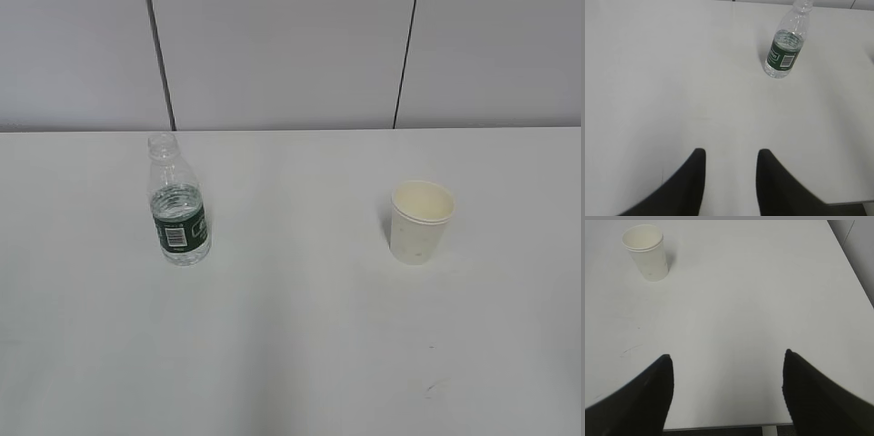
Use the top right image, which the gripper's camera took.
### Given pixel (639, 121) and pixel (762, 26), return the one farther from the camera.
Pixel (762, 26)

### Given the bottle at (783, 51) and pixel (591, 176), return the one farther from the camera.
The bottle at (783, 51)

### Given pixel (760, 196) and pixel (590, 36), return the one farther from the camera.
Pixel (590, 36)

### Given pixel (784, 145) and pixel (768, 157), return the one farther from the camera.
Pixel (784, 145)

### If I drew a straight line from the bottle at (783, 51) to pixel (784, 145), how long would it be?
17.7 centimetres

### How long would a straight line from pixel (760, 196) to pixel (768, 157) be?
2.0 centimetres

